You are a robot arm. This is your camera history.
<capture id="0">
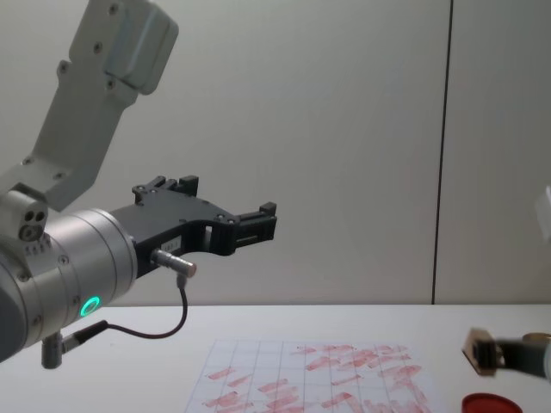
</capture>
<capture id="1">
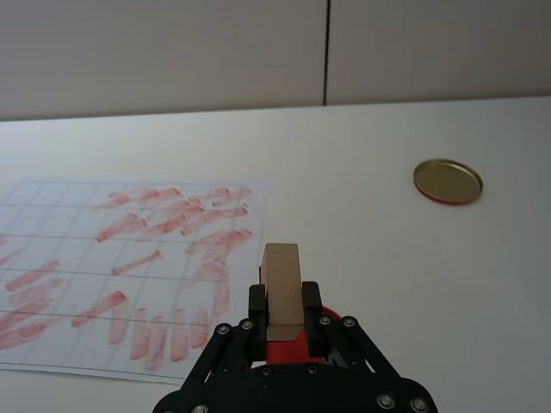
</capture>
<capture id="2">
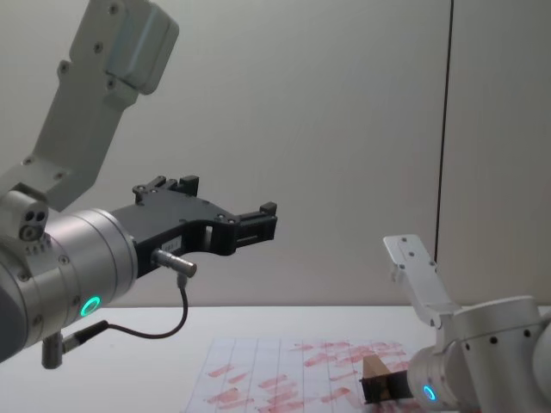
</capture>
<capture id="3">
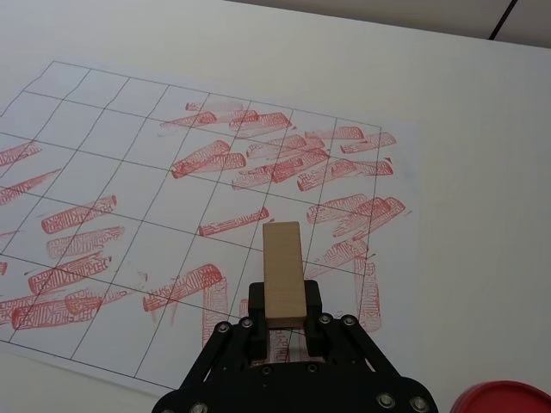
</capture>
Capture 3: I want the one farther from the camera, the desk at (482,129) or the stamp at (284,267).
desk
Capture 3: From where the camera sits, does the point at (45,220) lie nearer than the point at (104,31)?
Yes.
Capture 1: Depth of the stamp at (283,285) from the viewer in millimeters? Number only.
170
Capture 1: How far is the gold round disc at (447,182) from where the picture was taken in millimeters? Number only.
360
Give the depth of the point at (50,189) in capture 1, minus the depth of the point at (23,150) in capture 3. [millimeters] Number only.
157
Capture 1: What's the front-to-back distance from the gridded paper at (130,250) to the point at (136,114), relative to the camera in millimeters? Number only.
167
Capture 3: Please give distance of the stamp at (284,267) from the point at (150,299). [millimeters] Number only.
76
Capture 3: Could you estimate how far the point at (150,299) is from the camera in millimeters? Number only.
182
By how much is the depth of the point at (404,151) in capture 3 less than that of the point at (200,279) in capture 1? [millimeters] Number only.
54
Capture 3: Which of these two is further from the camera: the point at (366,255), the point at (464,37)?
point at (464,37)
